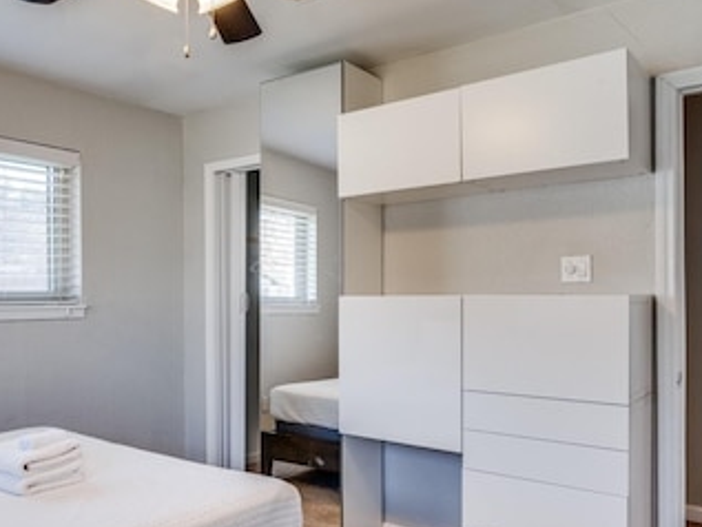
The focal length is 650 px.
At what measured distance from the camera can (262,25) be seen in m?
2.84

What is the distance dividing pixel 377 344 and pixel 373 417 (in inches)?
13.2

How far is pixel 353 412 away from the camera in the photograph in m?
3.03

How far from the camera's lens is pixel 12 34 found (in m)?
2.78

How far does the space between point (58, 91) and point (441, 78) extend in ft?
6.70

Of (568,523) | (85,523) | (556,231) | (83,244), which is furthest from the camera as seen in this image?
(83,244)

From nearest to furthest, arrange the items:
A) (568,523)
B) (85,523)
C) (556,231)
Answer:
(85,523) → (568,523) → (556,231)

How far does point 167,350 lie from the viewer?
13.1 ft

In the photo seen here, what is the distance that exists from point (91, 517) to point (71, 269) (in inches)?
84.7

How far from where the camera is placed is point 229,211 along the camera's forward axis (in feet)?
13.4

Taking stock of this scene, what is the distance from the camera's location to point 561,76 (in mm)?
2616

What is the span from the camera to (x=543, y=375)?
256cm

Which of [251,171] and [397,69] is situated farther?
[251,171]

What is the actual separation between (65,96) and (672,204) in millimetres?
3001

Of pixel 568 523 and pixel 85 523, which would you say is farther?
pixel 568 523

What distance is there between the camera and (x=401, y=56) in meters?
3.34

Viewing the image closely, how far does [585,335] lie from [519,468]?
573 mm

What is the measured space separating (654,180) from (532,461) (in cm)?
121

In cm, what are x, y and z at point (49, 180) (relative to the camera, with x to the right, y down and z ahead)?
(-169, -46, 346)

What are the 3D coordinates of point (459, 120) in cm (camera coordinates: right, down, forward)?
(43, -58, 282)

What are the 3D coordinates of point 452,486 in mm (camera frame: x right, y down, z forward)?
(467, 1060, 3132)

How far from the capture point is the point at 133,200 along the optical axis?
386 centimetres
